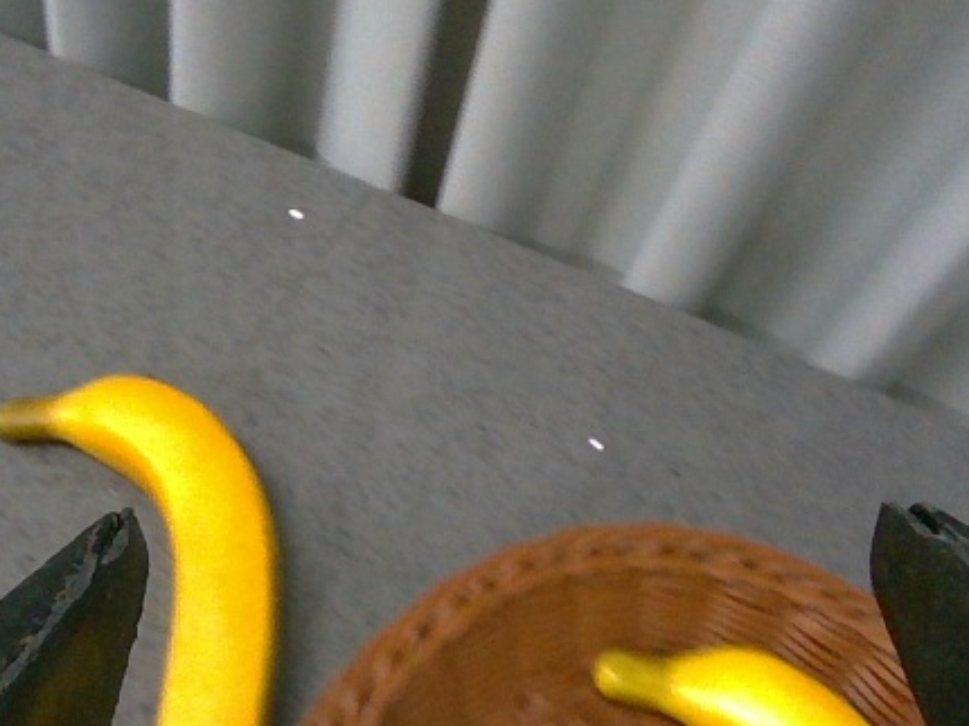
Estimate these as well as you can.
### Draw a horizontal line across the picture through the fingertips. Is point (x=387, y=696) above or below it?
below

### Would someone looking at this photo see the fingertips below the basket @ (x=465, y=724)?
no

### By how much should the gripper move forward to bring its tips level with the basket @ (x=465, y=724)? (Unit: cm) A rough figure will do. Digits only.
11

